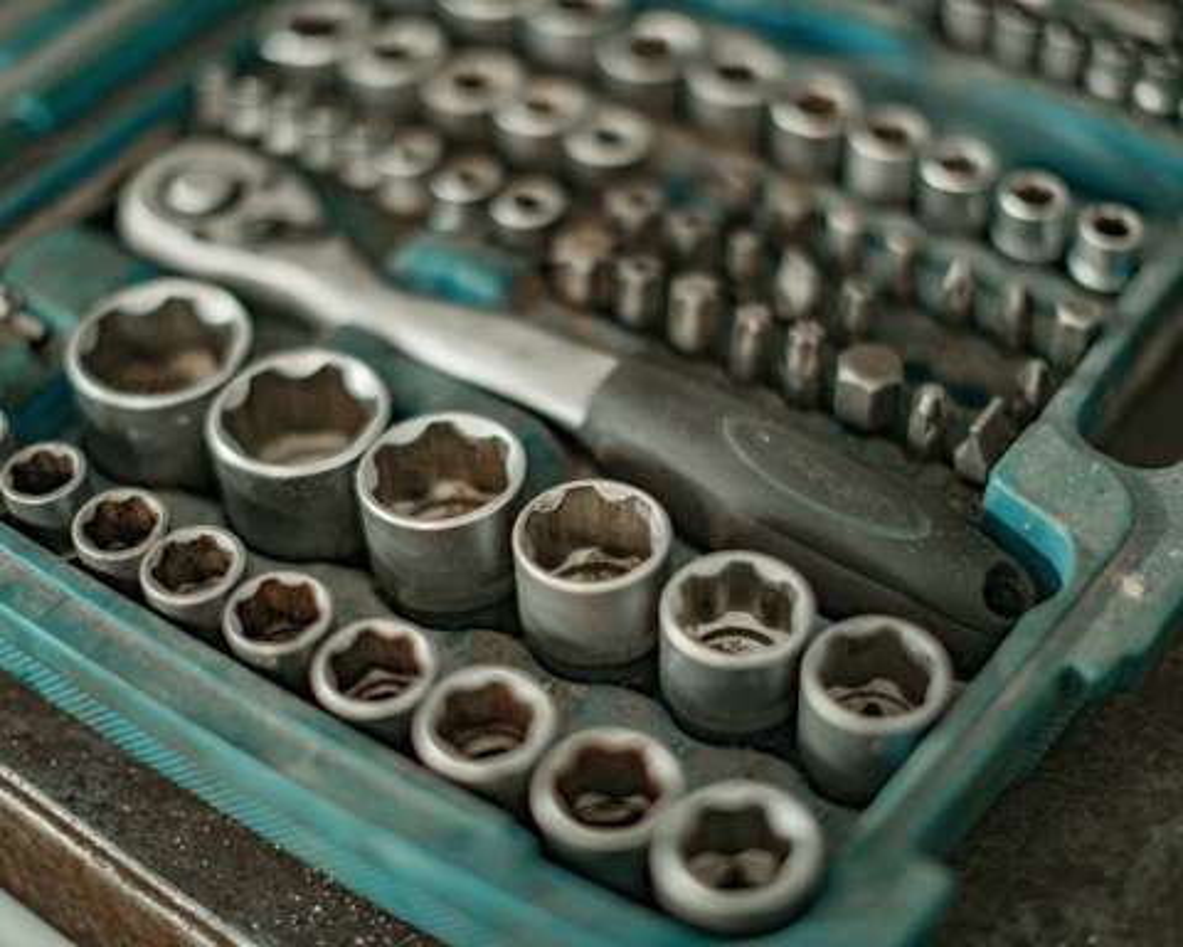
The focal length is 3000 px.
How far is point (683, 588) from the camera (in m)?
0.420
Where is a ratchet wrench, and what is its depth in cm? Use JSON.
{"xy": [600, 408], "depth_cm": 45.1}
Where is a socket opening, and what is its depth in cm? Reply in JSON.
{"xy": [590, 536], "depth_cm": 43.9}
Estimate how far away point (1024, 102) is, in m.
0.502
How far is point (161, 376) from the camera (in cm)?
47.8
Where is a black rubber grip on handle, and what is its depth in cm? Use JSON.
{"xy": [804, 509], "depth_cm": 43.2}
